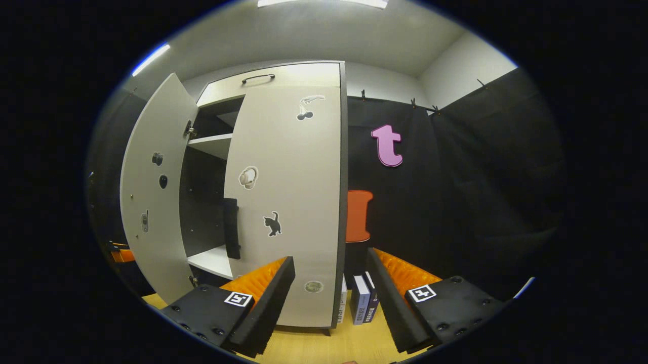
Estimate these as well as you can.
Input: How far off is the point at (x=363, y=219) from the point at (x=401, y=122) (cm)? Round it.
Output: 86
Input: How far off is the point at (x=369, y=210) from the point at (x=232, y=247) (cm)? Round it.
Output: 80
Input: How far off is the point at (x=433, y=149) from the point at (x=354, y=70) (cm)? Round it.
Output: 156
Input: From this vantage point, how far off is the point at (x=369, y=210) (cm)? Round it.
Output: 95
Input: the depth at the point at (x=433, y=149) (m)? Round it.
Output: 1.01
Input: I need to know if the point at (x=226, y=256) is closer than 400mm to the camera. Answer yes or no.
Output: No
